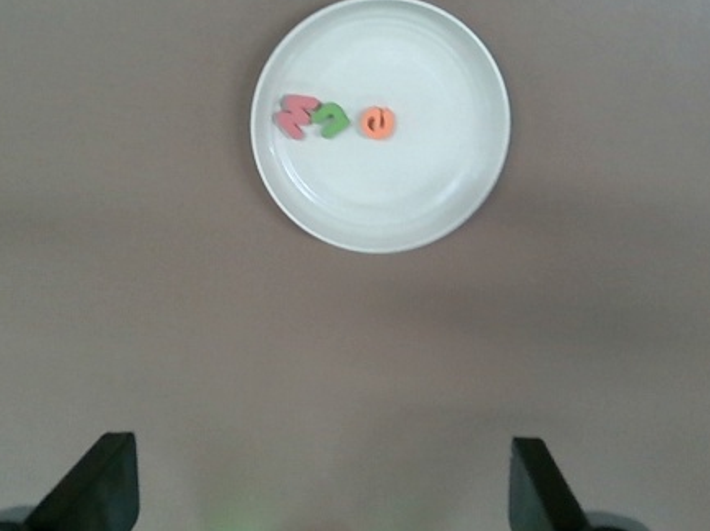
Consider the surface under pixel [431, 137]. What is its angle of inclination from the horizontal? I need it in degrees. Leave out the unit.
1
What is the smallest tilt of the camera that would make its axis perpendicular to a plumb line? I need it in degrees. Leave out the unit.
67
